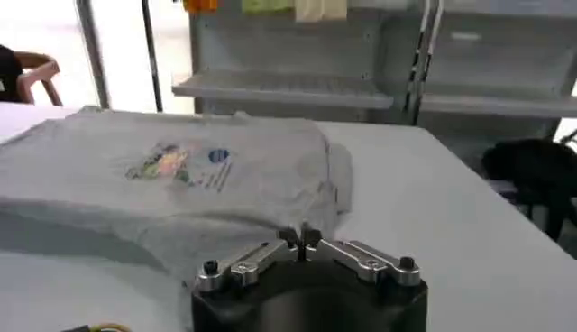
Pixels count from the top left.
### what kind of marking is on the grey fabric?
it has a colourful printed graphic with a round blue mark beside it.

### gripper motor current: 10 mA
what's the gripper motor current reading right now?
10 mA

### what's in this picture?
a grey shirt with a printed design lies on a white table in front of the gripper, with grey shelves in the background.

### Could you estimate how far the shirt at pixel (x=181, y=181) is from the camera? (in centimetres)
41.9

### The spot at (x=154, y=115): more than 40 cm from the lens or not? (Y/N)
Y

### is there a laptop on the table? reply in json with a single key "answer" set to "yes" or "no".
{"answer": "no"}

